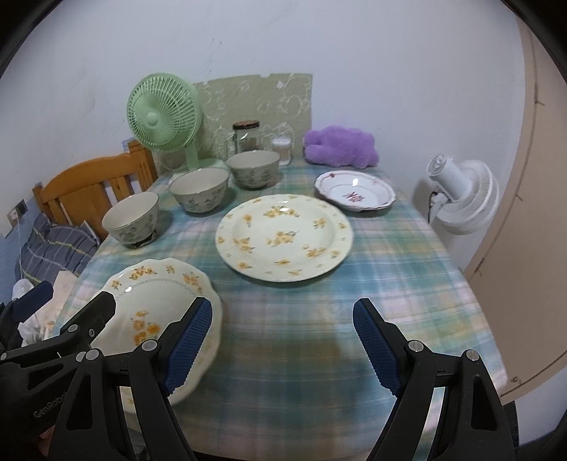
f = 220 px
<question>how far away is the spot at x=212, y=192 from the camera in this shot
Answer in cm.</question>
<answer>37.5 centimetres</answer>
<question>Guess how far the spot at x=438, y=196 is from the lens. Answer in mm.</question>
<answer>578 millimetres</answer>
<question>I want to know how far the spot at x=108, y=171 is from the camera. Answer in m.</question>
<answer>0.622 metres</answer>
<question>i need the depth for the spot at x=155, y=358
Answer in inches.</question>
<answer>2.6 inches</answer>
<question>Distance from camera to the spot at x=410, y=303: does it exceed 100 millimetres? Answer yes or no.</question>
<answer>Yes</answer>
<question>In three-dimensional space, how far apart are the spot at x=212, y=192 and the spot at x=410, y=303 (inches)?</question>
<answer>14.5 inches</answer>
